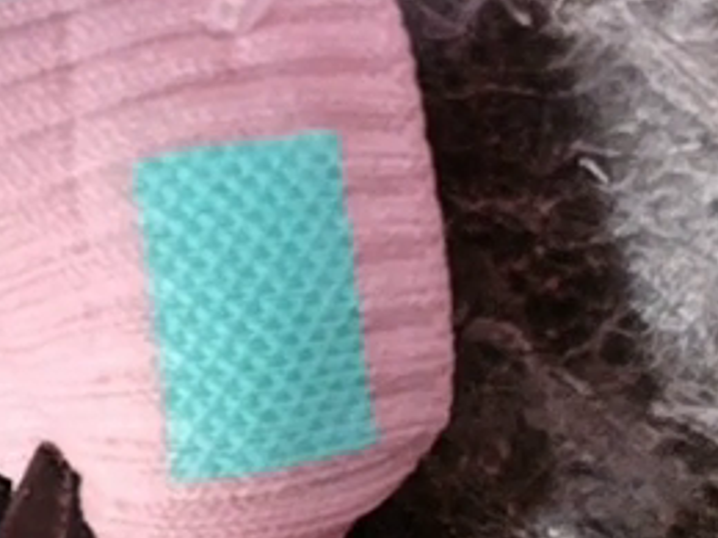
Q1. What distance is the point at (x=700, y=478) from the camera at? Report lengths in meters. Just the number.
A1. 0.074

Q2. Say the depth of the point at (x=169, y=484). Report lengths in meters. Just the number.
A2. 0.063

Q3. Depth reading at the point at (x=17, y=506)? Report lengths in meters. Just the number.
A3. 0.070

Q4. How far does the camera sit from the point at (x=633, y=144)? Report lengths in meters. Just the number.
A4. 0.074

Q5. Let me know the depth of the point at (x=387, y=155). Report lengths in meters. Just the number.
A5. 0.066

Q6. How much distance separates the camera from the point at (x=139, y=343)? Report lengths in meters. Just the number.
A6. 0.063

